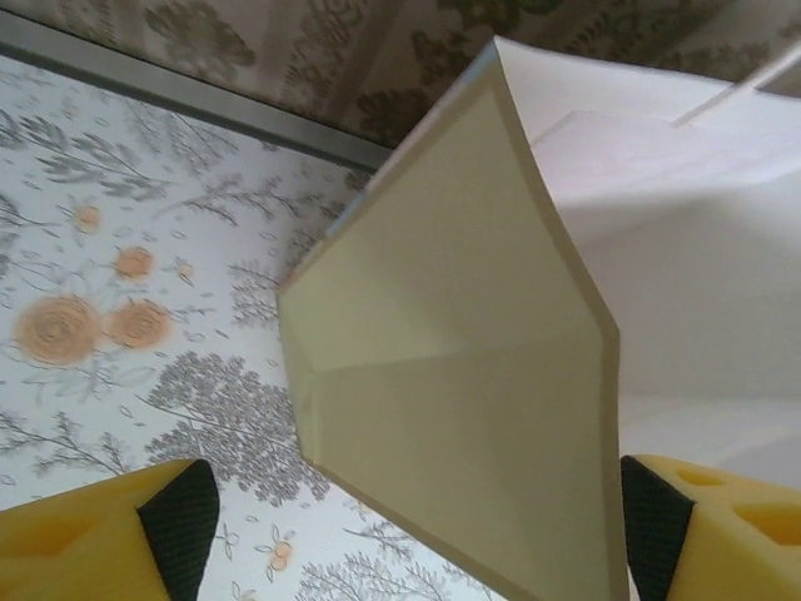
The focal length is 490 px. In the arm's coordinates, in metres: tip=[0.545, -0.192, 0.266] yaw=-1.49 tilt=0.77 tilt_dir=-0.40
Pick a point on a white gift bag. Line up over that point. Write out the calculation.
White gift bag: at (548, 218)
Going straight down, the gripper lands at: (256, 432)
Error right in the picture: about 0.014 m
Error up in the picture: about 0.046 m
Picture right, in the arm's axes = (cos(yaw), sin(yaw)) = (cos(-1.49), sin(-1.49)) = (0.081, -0.997)
Picture up, in the arm's axes = (-sin(yaw), cos(yaw)) = (0.997, 0.081)
Move = error right * picture right + error up * picture up = 0.014 * (0.081, -0.997) + 0.046 * (0.997, 0.081) = (0.047, -0.010) m
New position = tip + move = (0.545, -0.192) + (0.047, -0.010) = (0.592, -0.202) m
Distance to move = sqrt(0.047^2 + (-0.010)^2) = 0.048 m
Already lined up (within 0.02 m)? 0.048 >= 0.02, so no
